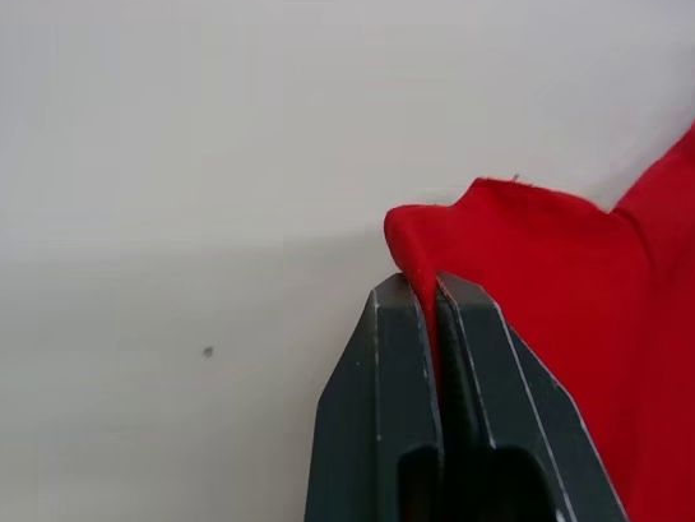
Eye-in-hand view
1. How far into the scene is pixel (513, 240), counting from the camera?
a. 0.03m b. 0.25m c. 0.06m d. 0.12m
d. 0.12m
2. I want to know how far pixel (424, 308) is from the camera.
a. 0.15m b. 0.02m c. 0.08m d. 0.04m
c. 0.08m
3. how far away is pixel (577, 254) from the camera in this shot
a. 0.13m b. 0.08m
a. 0.13m
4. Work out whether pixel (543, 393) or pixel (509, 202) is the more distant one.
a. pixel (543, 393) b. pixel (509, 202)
b. pixel (509, 202)
